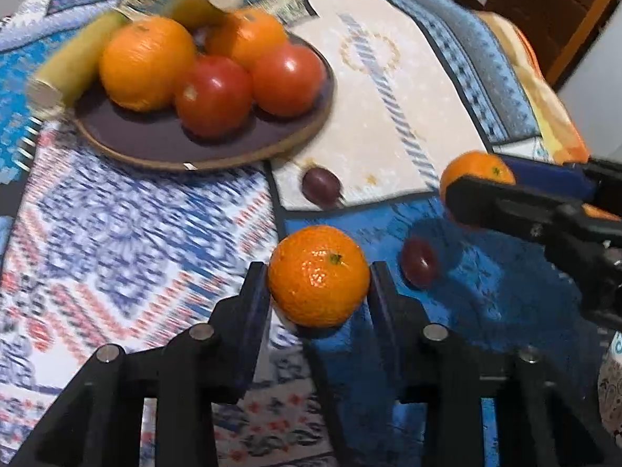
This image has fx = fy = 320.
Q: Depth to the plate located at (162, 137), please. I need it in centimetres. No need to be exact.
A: About 18cm.
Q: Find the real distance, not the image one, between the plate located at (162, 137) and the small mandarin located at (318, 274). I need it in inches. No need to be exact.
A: About 5in.
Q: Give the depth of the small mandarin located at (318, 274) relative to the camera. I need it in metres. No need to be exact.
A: About 0.10m.
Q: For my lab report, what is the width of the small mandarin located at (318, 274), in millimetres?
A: About 36mm.
